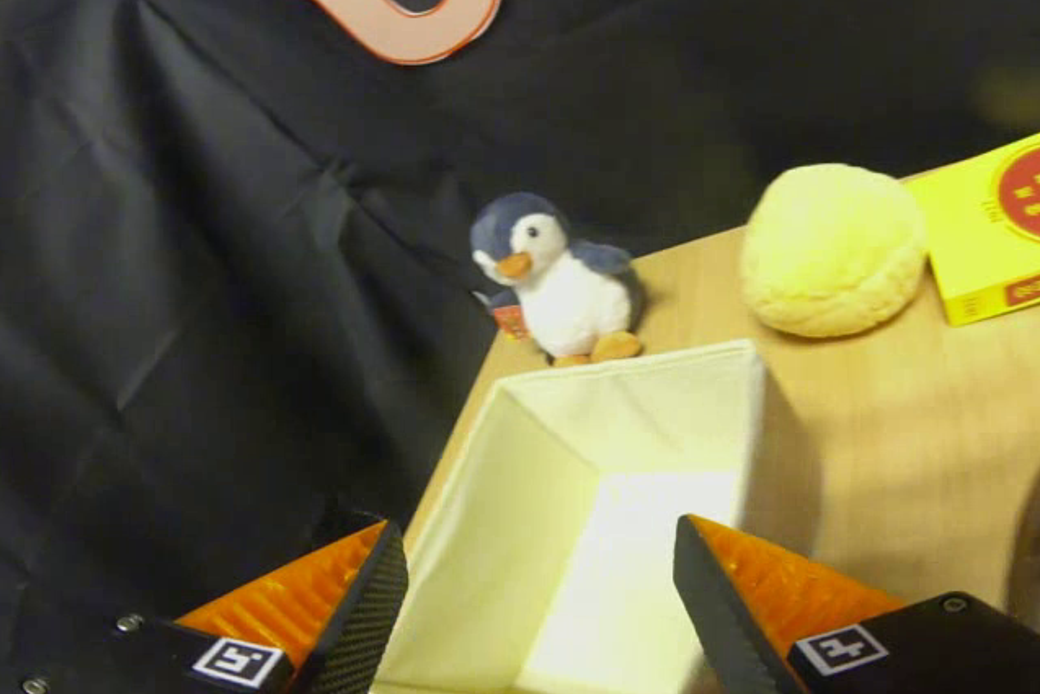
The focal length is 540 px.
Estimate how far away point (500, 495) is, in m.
0.335
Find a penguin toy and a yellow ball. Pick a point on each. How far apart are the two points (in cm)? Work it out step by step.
Penguin toy: at (554, 276), depth ≈ 50.8 cm
Yellow ball: at (831, 249), depth ≈ 33.5 cm
Gap across the image ≈ 19.1 cm
Depth gap = 50.8 - 33.5 = 17.3 cm
Straight-line distance = sqrt(gap across the image^2 + depth gap^2) = sqrt(19.1^2 + 17.3^2) = 25.8 cm
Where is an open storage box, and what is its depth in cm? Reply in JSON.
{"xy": [619, 420], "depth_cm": 34.6}
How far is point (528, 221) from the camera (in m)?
0.484
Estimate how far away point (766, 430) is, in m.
0.228
